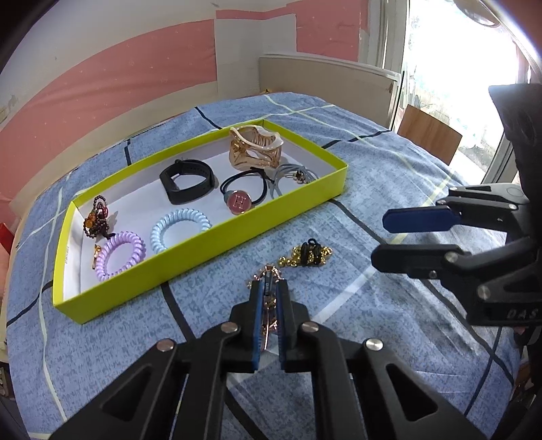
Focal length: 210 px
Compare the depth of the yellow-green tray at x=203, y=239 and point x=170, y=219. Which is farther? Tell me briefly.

That would be point x=170, y=219.

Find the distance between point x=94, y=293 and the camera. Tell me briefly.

Maybe 9.8 centimeters.

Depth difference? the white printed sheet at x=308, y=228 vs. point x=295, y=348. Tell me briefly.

I don't see a white printed sheet.

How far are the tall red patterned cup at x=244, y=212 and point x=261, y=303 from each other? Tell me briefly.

I don't see a tall red patterned cup.

